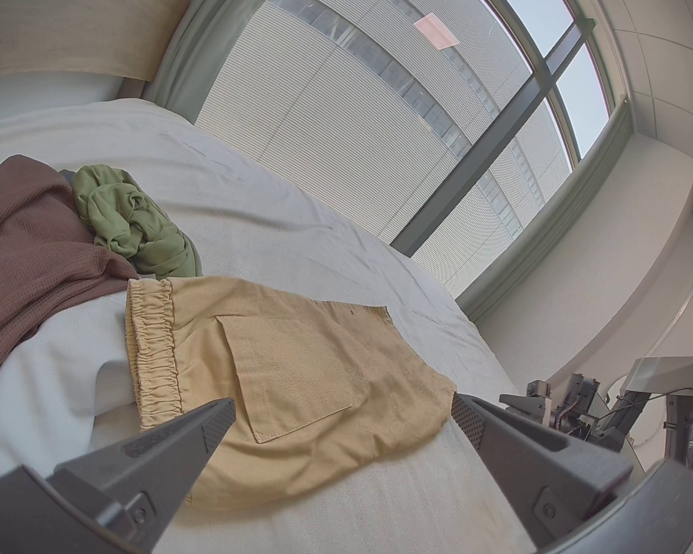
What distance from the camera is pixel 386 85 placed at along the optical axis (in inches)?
38.27

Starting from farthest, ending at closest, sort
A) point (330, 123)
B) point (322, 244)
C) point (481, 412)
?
1. point (330, 123)
2. point (322, 244)
3. point (481, 412)

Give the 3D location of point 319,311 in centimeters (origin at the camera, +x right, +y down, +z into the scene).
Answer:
(-3.9, 4.9, 33.2)

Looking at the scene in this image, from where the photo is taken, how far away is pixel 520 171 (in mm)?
1301

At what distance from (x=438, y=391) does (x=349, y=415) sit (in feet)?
0.82

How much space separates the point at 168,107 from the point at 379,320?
1150 millimetres

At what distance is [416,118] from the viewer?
1.10 metres

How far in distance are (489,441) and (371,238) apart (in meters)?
1.10

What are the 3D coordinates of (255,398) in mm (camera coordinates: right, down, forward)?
(-70, 94, 159)

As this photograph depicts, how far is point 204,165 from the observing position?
51.5 cm

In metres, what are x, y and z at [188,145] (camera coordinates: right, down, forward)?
(-0.466, -0.397, 0.555)

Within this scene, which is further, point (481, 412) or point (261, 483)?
point (261, 483)

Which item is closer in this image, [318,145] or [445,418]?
[445,418]

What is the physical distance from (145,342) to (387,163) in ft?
4.38

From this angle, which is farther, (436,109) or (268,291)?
(436,109)

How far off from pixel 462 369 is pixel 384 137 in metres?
1.14

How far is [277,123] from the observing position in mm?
966

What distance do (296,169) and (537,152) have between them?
5.387ft

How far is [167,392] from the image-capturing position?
11.5cm

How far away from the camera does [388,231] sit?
1460mm

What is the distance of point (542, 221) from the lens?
143.5 cm

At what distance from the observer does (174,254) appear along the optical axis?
0.633 ft

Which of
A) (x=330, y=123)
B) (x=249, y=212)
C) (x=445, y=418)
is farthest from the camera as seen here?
(x=330, y=123)
